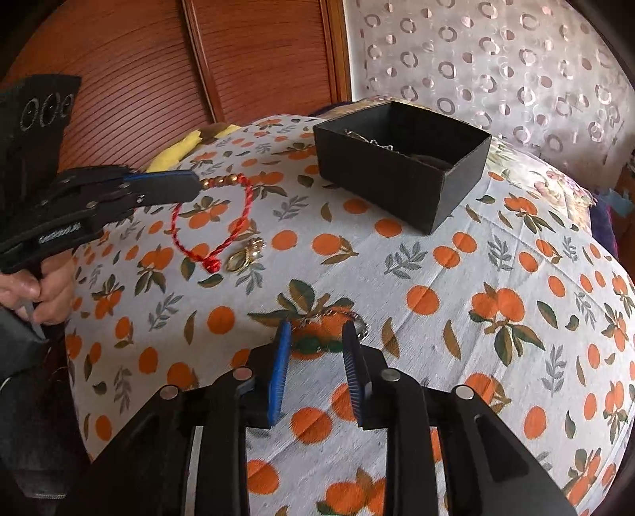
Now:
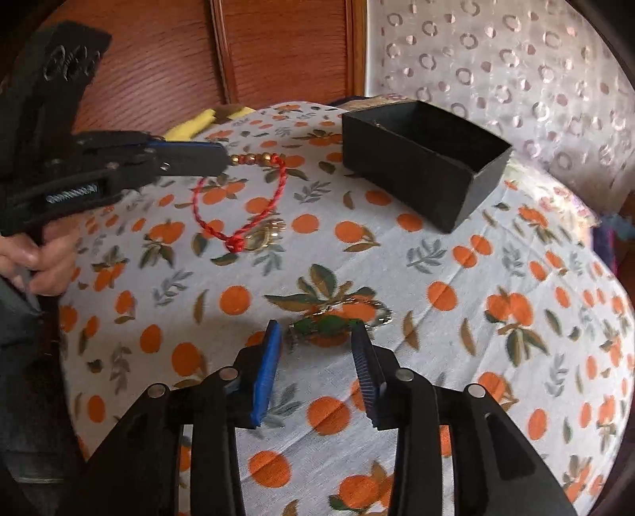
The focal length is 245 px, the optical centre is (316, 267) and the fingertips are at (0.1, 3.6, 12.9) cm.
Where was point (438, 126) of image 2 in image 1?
[414, 125]
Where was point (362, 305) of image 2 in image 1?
[340, 317]
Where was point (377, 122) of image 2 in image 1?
[349, 131]
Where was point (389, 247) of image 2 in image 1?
[367, 256]
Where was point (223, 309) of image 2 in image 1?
[211, 329]
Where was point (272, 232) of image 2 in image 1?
[253, 251]
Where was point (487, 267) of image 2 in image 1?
[471, 265]
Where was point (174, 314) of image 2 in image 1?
[167, 336]
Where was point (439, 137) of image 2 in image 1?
[415, 137]
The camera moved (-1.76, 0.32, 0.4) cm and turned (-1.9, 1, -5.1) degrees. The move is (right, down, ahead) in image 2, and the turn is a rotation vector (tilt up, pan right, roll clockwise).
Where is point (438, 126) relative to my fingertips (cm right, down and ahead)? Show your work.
Match in image 1: (414, 125)
Lens distortion: too large to triangulate
Depth ≈ 21.9 cm
Right of the camera ≈ 13.9 cm
Down from the camera ≈ -16.1 cm
Offset = (right, down, depth) - fingertips = (13.9, -16.1, 21.9) - (0.1, 3.6, 12.9) = (13.8, -19.7, 9.0) cm
Is that point where the fingertips would close? no
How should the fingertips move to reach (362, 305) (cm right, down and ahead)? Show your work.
Match in image 1: (340, 317)
Lens distortion: small
Corrected for the turn = (340, 317) rotated by (1.9, -1, 5.1) degrees = (331, 310)
Parallax in x = 331 - 362 = -31 px
Pixels from centre = 331 - 316 = 15 px
Depth = (focal length · move right - pixels from centre · move ahead) / parallax = (245 · (-1.76) - 15 · 0.4) / (-31) = (-431.2 - 6) / (-31) = -437.2 / (-31) = 14.1 cm
Right of the camera = (x - centre x) · depth / focal length = (362 - 316) · 14.1 / 245 = 2.6 cm
Down from the camera = (y - centre y) · depth / focal length = (305 - 267) · 14.1 / 245 = 2.2 cm
Offset = (right, down, depth) - fingertips = (2.6, 2.2, 14.1) - (0.1, 3.6, 12.9) = (2.5, -1.4, 1.2) cm
Is that point where the fingertips would close? maybe
